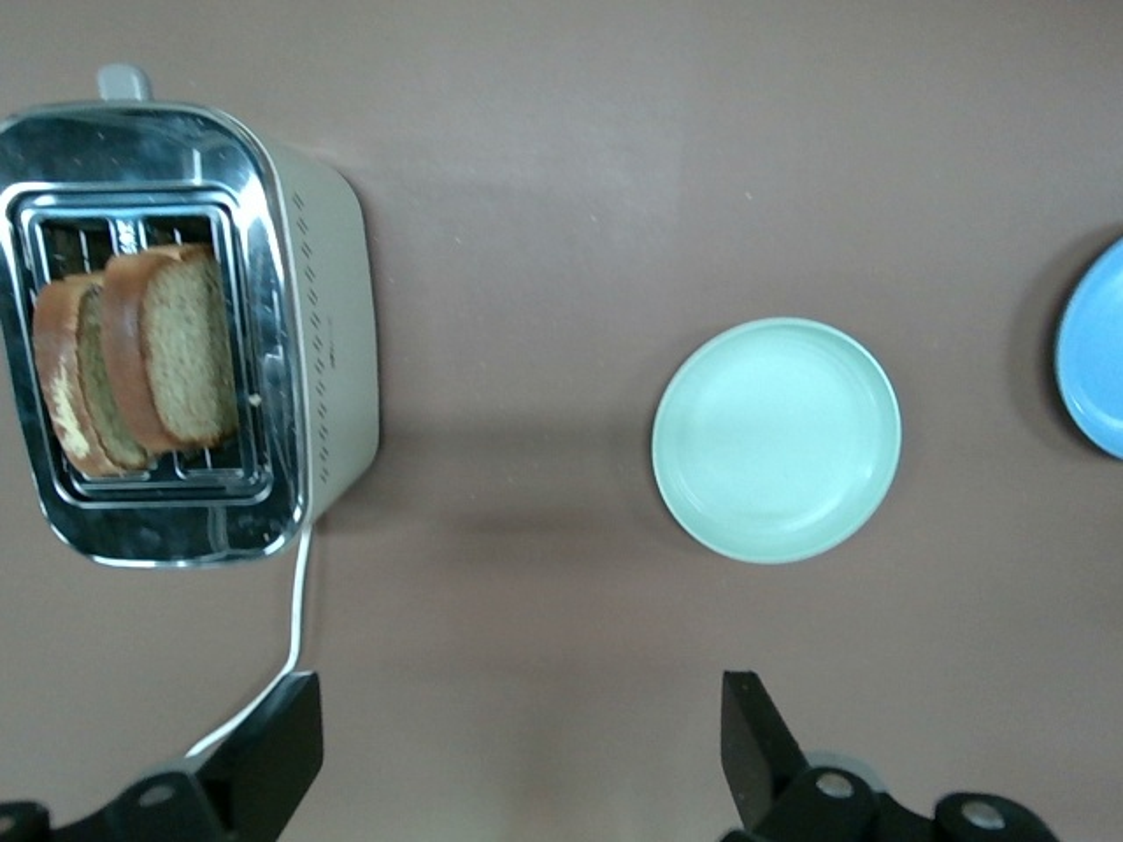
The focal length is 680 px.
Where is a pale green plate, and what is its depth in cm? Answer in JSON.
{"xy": [778, 421], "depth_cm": 55.3}
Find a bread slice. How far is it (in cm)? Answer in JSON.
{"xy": [165, 334], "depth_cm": 33.3}
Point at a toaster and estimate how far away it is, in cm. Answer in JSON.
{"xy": [123, 174], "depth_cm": 33.8}
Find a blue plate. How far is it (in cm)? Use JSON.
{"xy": [1090, 337], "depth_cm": 53.9}
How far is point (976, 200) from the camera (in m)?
0.526
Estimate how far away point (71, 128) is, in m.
0.334
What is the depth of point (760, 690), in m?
0.139
